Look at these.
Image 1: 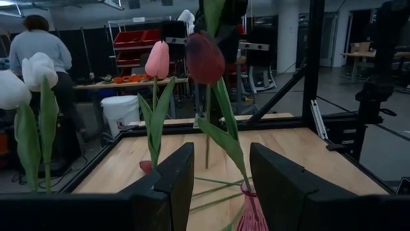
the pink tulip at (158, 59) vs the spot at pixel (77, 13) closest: The pink tulip at (158, 59).
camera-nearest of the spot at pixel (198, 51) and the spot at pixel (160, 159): The spot at pixel (198, 51).
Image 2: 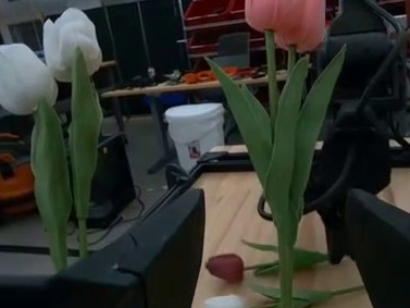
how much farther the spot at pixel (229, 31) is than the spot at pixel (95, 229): 1307 mm.
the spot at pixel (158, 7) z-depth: 4311 mm.
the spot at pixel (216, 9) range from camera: 3834 mm.
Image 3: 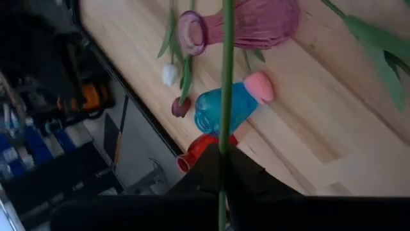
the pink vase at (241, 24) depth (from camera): 203 mm.
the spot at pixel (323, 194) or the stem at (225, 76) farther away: The spot at pixel (323, 194).
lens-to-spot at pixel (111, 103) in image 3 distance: 2996 mm.
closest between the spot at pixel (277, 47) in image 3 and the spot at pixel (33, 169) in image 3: The spot at pixel (277, 47) in image 3.
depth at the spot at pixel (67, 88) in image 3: 251 mm.
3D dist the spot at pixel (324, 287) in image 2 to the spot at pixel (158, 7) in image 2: 4411 mm.
